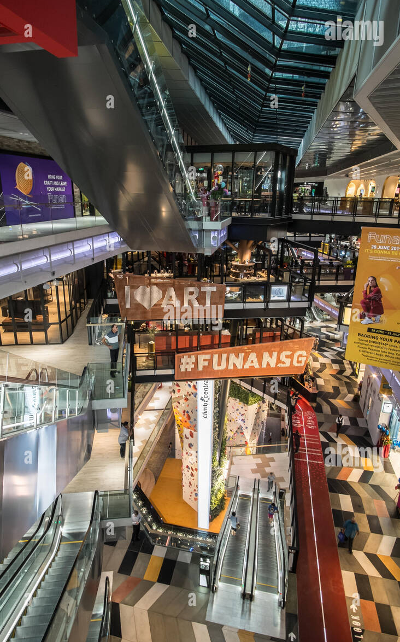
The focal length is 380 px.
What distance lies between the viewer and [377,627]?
27.5 feet

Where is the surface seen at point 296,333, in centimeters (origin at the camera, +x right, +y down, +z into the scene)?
(430, 57, 1723)

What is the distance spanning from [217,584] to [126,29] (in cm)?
1167

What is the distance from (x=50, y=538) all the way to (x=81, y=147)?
23.1 feet

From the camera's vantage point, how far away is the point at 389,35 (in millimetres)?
5048

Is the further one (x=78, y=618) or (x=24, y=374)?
(x=24, y=374)

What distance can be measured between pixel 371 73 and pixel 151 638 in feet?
38.1

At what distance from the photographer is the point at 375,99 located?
7.28 meters

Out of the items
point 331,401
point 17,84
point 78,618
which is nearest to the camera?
point 17,84

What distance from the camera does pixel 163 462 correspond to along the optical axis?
15772mm

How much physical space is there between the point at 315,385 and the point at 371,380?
332cm

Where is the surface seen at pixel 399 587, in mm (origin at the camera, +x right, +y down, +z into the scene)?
(5032, 6721, 9466)

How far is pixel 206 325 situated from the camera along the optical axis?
15.1 meters

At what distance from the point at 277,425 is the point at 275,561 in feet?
29.2

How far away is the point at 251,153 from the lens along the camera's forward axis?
48.0ft

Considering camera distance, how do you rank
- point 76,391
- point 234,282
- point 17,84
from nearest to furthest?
1. point 17,84
2. point 76,391
3. point 234,282

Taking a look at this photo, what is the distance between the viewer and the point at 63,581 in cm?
623

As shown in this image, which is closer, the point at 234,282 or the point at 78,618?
the point at 78,618

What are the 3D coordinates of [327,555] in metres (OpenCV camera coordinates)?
(3.40, 6.26, 10.02)

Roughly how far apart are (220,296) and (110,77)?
26.5 ft

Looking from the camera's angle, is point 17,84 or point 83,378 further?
point 83,378

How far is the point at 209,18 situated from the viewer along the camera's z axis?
25.7ft

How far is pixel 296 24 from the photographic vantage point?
7685 mm
